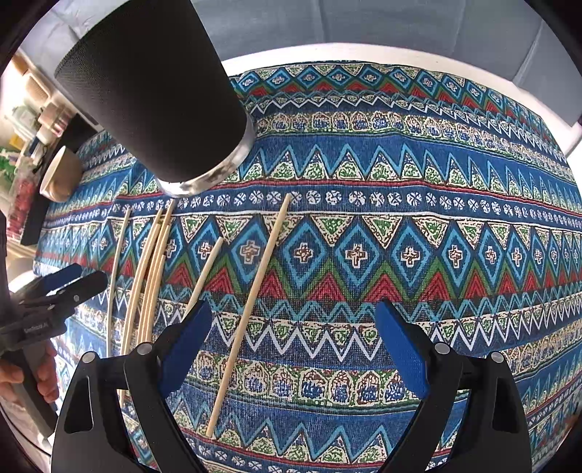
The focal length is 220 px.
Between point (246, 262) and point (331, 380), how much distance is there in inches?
3.77

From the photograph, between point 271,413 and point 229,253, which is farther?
point 229,253

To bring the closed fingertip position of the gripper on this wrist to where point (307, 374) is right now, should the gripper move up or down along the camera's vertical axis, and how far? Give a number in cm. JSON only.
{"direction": "down", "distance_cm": 4.4}

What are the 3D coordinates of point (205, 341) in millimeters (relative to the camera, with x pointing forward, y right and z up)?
(137, -59, -69)

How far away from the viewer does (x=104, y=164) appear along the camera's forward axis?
248 millimetres

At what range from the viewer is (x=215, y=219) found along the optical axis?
166mm

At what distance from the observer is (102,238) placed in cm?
18.6

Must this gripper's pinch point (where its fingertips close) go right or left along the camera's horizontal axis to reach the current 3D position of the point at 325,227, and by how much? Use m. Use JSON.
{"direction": "right", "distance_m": 0.022}

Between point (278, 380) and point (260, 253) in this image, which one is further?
point (260, 253)

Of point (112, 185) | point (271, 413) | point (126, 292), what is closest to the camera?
point (271, 413)

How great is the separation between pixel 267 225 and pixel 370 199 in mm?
75

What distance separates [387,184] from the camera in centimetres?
14.9

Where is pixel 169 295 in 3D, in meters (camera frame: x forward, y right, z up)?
(0.153, -0.094, -0.042)

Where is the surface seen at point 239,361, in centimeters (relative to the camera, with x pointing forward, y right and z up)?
(13.0, -3.3, -7.8)

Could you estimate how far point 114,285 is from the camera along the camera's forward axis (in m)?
0.169

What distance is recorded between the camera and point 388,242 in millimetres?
137

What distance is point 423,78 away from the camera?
175mm

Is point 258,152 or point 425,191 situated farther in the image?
point 258,152

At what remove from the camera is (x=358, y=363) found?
0.383 ft

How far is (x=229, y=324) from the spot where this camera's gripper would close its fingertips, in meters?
0.046

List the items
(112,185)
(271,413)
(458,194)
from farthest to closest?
1. (112,185)
2. (458,194)
3. (271,413)

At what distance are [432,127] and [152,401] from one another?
10.15 inches

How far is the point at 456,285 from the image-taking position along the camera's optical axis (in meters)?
0.118

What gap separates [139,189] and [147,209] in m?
0.039

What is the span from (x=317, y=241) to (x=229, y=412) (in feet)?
0.448

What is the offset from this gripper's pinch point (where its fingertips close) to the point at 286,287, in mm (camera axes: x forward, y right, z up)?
(11, -3, 8)
